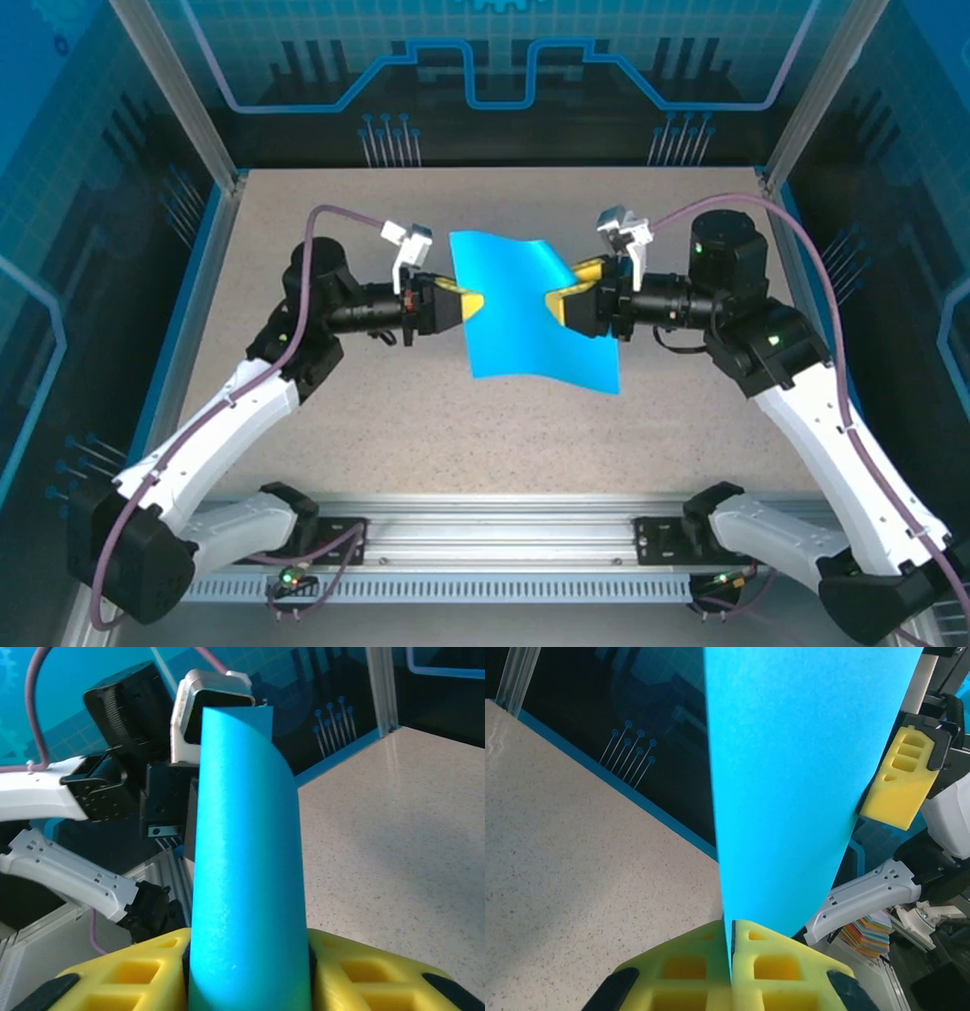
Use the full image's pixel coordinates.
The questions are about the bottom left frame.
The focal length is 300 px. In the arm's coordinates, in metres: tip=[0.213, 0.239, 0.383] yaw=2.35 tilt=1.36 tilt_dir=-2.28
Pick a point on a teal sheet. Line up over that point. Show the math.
Teal sheet: pixel (242, 837)
Where the gripper would land: (248, 942)
Gap right in the picture ≈ 0.014 m, ignoring height (the point only appears left of the landing spot because of the viewpoint)
Gap up in the picture ≈ 0.004 m
Picture right, in the arm's axes = (cos(yaw), sin(yaw)) = (cos(2.35), sin(2.35)) = (-0.703, 0.711)
Picture up, in the arm's axes = (-sin(yaw), cos(yaw)) = (-0.711, -0.703)
Move = gap right * picture right + gap up * picture up = 0.014 * (-0.703, 0.711) + 0.004 * (-0.711, -0.703) = (-0.013, 0.007) m
Target = tip + move = (0.213, 0.239) + (-0.013, 0.007) = (0.200, 0.246) m
Distance to move = sqrt((-0.013)^2 + 0.007^2) = 0.015 m
Already lined up (within 0.02 m)? 0.015 < 0.02, so yes
